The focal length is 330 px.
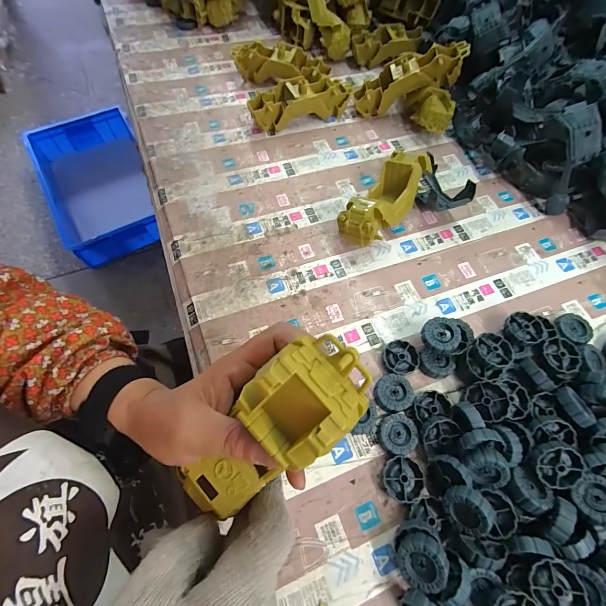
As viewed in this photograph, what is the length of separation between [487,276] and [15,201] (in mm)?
1739

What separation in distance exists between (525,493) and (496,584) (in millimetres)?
76

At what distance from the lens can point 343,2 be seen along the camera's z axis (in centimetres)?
61.0

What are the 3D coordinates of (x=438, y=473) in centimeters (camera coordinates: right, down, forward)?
(12.7, 15.9, 30.7)

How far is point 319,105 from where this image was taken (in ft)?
1.74

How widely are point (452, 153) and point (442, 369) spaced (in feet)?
1.25

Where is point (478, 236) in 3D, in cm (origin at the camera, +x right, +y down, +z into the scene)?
(24.7, -9.3, 46.3)

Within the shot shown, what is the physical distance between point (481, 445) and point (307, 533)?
0.591 ft

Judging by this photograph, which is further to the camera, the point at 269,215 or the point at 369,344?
the point at 269,215

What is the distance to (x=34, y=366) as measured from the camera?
24.5 centimetres

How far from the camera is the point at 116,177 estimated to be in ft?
4.59

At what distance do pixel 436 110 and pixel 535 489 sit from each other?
519 mm

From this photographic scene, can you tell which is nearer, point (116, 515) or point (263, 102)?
point (116, 515)

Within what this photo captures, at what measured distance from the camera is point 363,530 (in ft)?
0.99

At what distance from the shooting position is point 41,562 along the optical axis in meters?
0.20

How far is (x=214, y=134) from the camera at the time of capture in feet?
1.75

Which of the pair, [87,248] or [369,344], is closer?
[369,344]

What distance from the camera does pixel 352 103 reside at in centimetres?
58.7

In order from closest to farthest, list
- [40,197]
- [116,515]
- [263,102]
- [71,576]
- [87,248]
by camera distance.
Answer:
[71,576]
[116,515]
[263,102]
[87,248]
[40,197]

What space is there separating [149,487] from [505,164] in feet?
2.08

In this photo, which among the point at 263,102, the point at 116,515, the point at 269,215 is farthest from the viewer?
the point at 263,102

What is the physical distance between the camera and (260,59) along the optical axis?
1.861ft

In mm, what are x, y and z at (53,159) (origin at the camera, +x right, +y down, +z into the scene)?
(-1105, -637, 1455)
